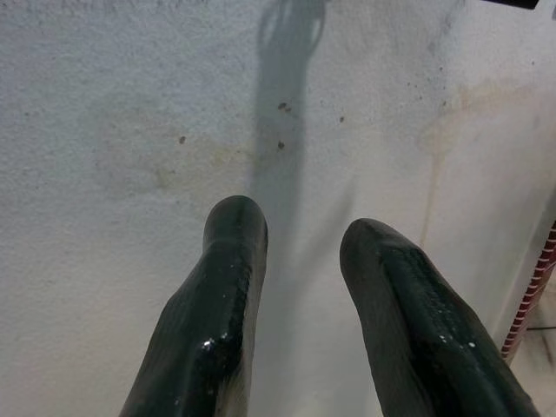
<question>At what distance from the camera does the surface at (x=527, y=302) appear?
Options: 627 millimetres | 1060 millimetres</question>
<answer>627 millimetres</answer>
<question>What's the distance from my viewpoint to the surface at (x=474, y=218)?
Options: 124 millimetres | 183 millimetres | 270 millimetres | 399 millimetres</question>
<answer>399 millimetres</answer>
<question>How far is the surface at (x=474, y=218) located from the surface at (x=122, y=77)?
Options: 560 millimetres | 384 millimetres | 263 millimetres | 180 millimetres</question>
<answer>384 millimetres</answer>
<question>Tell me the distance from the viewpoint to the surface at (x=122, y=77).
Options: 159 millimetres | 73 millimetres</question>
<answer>159 millimetres</answer>
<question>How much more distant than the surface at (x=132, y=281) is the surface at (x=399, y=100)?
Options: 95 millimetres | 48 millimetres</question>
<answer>48 millimetres</answer>
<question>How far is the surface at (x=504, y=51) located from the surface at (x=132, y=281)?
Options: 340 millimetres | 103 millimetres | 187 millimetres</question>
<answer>340 millimetres</answer>
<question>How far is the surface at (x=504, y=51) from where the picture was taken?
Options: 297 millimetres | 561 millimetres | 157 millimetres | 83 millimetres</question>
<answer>297 millimetres</answer>
